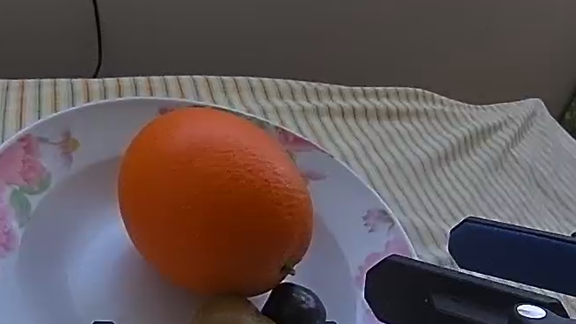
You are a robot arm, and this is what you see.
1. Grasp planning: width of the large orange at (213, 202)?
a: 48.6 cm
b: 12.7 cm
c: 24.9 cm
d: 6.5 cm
d
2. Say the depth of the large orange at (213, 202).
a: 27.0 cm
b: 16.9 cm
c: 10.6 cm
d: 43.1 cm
b
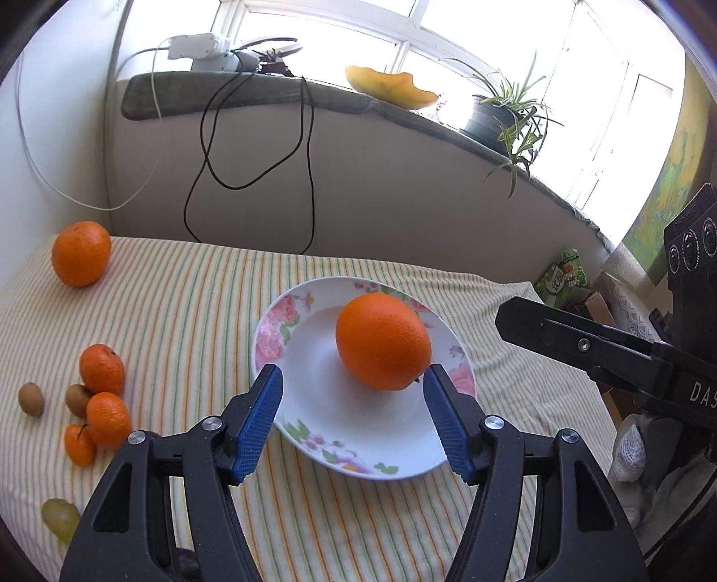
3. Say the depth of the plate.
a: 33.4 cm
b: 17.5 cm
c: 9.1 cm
b
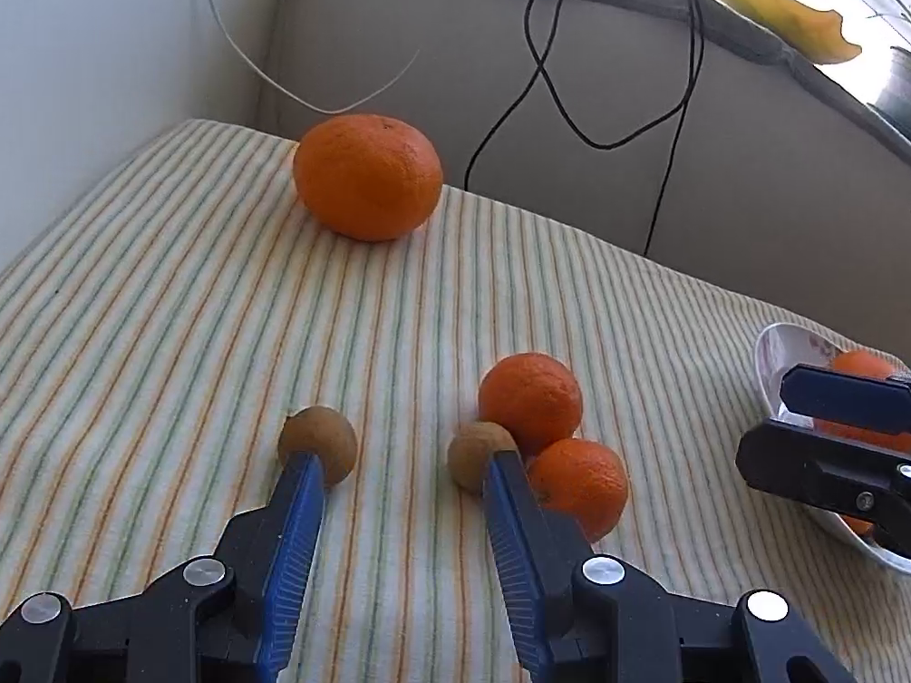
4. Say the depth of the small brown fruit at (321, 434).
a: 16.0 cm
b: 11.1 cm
a
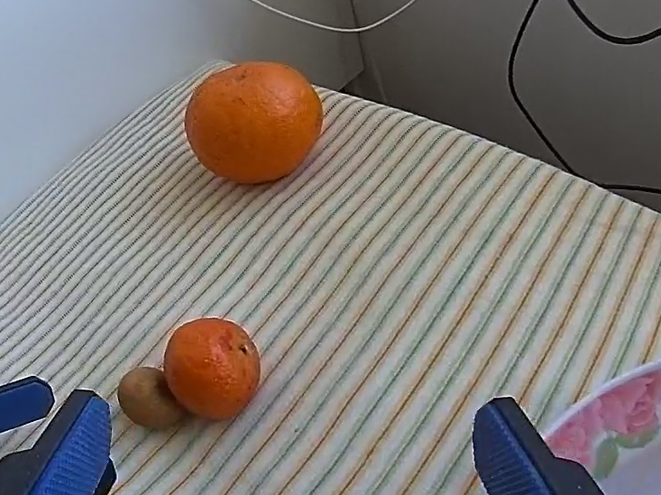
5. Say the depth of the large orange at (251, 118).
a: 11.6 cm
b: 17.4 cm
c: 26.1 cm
c
